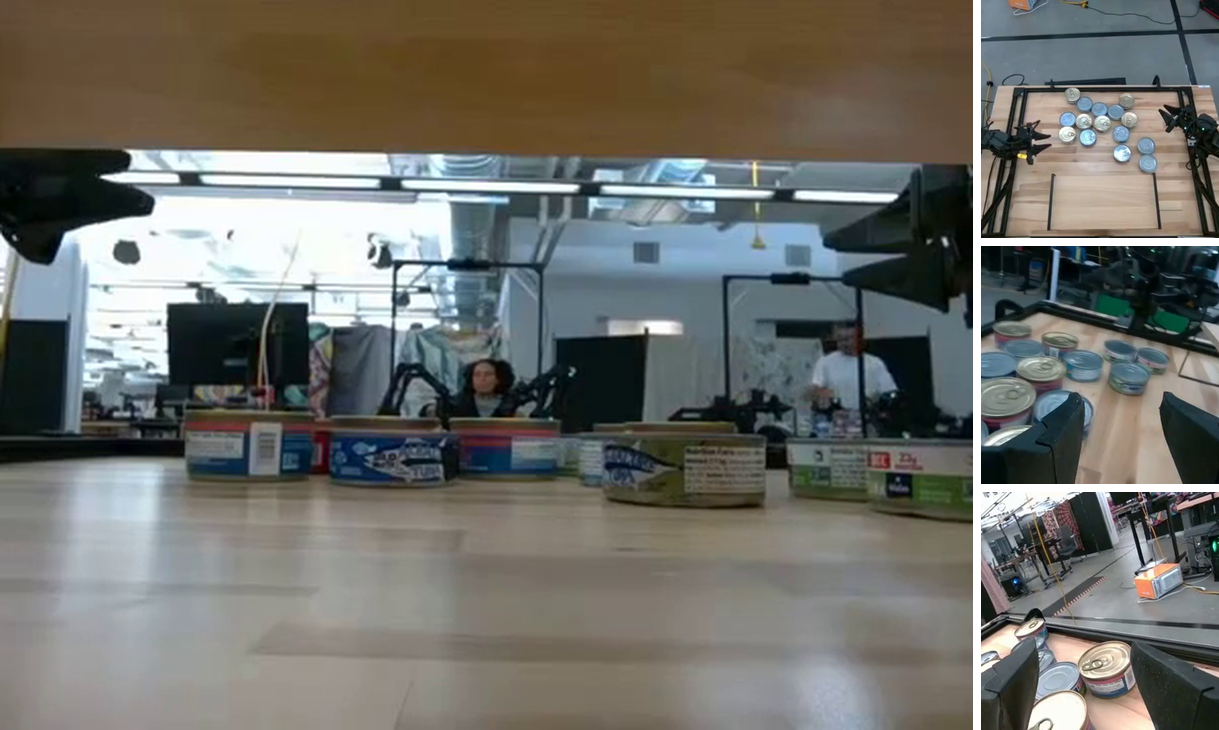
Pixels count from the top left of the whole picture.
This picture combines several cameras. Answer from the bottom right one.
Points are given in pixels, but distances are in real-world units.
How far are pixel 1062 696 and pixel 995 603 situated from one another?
3.891 m

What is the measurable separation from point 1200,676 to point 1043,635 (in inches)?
19.75

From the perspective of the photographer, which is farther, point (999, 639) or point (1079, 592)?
point (1079, 592)

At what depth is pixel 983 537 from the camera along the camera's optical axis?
447.9 centimetres

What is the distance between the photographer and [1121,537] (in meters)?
6.281

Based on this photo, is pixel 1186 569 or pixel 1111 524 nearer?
pixel 1186 569

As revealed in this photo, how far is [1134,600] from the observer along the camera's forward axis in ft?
9.053

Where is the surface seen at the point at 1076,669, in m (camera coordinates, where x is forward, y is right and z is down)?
(0.345, -0.040, 0.094)

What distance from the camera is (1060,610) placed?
3.260m

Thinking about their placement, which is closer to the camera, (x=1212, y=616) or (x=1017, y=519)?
(x=1212, y=616)

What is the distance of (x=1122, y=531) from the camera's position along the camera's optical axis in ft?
20.684

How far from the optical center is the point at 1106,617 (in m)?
2.576

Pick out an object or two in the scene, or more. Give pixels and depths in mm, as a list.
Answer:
- tins [1106,667]: 317 mm

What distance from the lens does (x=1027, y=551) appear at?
14.735 ft

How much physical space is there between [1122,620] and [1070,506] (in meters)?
4.434

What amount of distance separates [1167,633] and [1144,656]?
1919 mm

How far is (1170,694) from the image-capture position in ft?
0.254

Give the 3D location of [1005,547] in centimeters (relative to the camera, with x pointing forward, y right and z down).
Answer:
(465.7, -213.8, -143.6)
